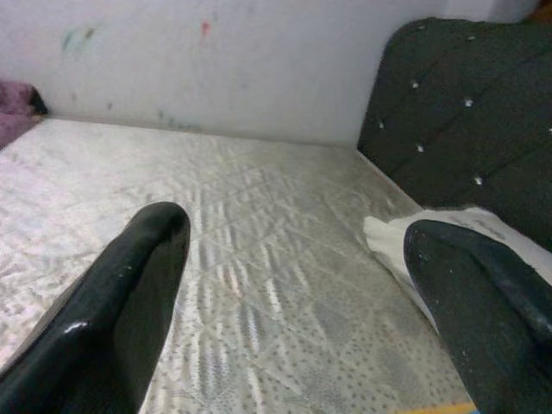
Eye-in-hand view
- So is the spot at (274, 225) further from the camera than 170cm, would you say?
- No
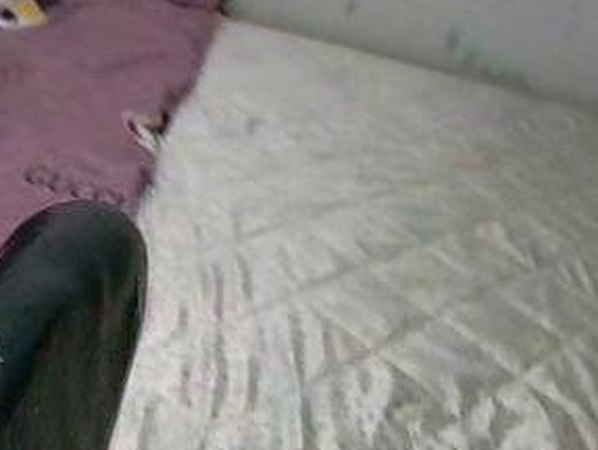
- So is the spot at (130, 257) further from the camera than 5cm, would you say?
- Yes
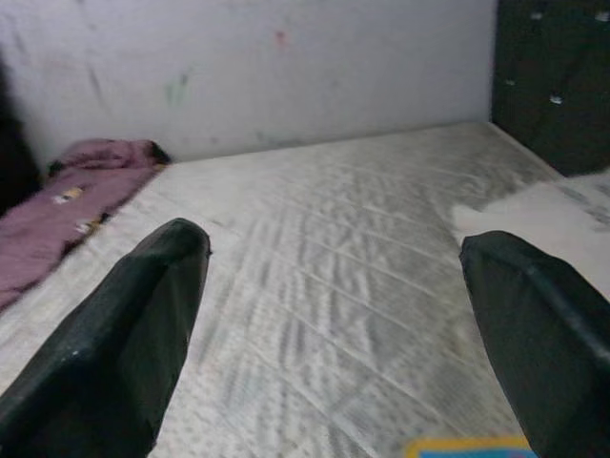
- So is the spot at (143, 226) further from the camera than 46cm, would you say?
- Yes
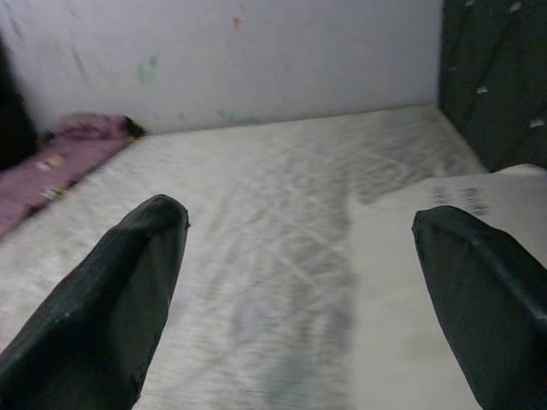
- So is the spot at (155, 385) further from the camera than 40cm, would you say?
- Yes
